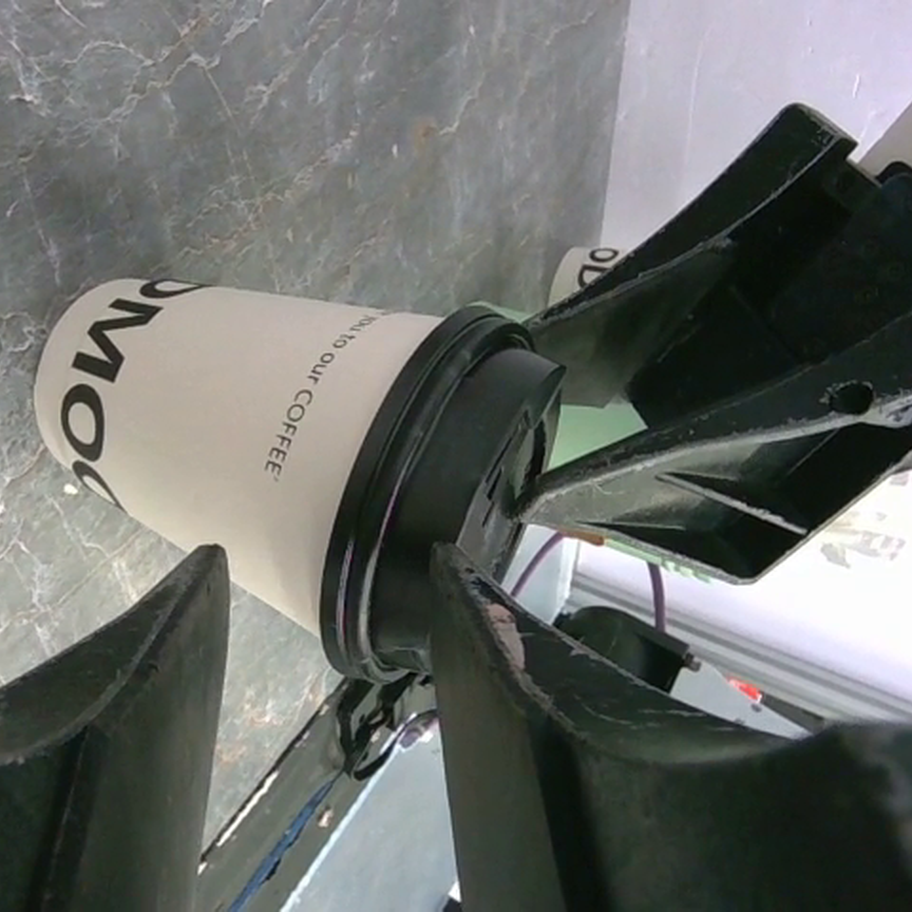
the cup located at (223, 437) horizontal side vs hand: left
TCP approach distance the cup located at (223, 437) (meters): 0.042
